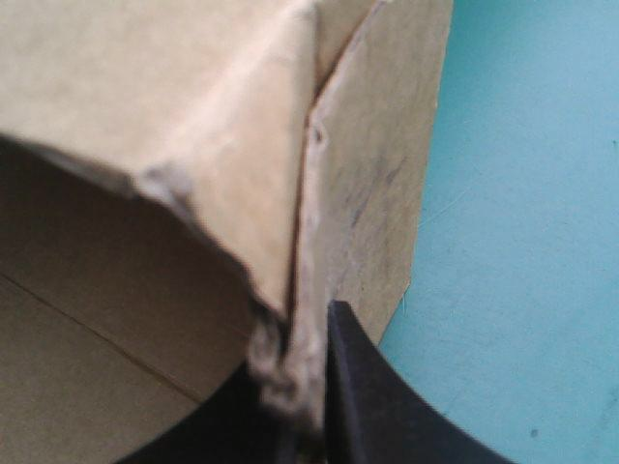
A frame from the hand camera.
<question>Between the spot at pixel (564, 125) and the spot at pixel (568, 437), which is at greater depth?
[A] the spot at pixel (568, 437) [B] the spot at pixel (564, 125)</question>
<answer>[B]</answer>
<question>Between the spot at pixel (616, 214) and the spot at pixel (608, 391), which is at greater depth?
[A] the spot at pixel (608, 391) [B] the spot at pixel (616, 214)</question>
<answer>[B]</answer>
<question>Between the spot at pixel (485, 91) and the spot at pixel (518, 392), which is at greater depth?
[A] the spot at pixel (485, 91) [B] the spot at pixel (518, 392)</question>
<answer>[A]</answer>
<question>How much distance separates the camera from the spot at pixel (587, 242)?
[A] 47 cm [B] 90 cm [C] 25 cm [D] 13 cm</question>
<answer>[C]</answer>
<question>Say how far the spot at pixel (568, 437) is from the spot at pixel (485, 91).
[A] 20 cm [B] 41 cm</question>
<answer>[A]</answer>
